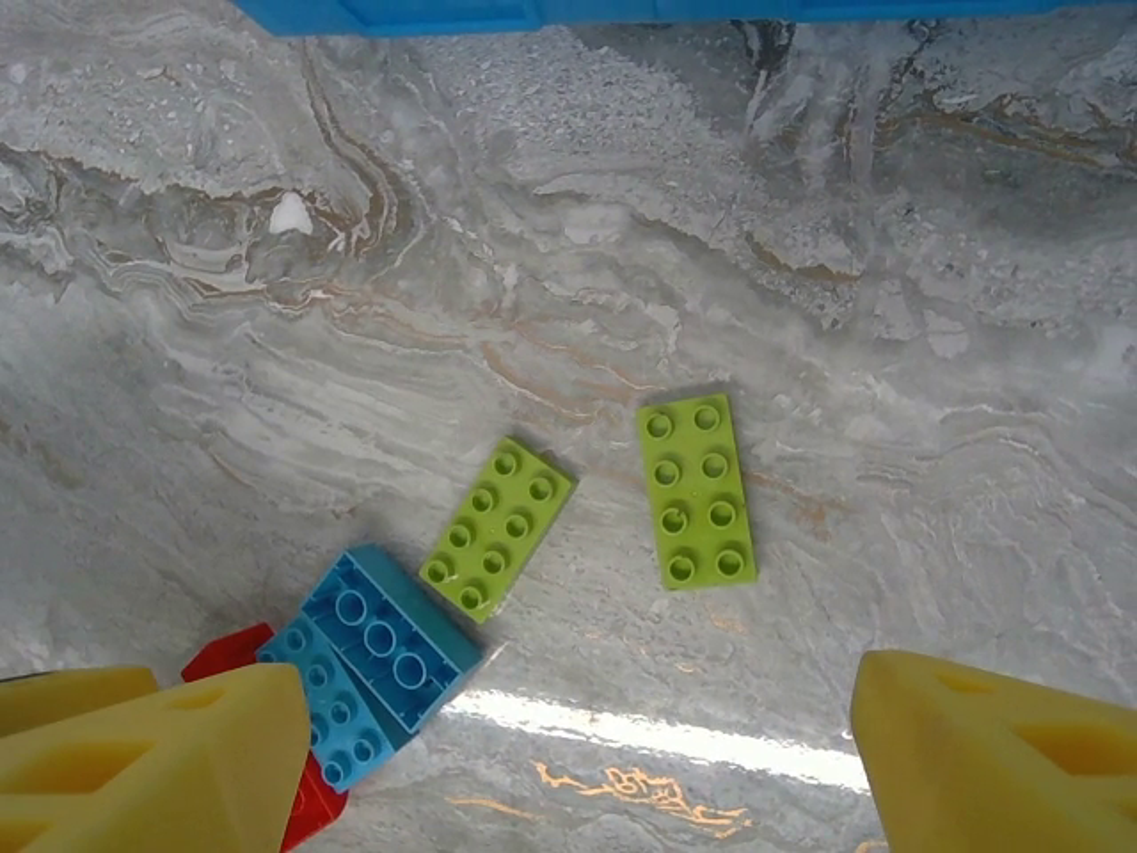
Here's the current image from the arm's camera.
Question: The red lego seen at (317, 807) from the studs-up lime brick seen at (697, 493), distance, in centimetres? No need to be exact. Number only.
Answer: 18

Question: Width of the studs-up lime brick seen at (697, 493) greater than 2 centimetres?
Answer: yep

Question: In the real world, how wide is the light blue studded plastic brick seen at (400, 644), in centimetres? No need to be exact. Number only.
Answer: 4

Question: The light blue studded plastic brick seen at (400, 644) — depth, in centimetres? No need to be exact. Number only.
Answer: 25

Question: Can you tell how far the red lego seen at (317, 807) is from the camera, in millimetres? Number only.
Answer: 256

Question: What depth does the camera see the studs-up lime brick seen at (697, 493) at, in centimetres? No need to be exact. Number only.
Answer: 23

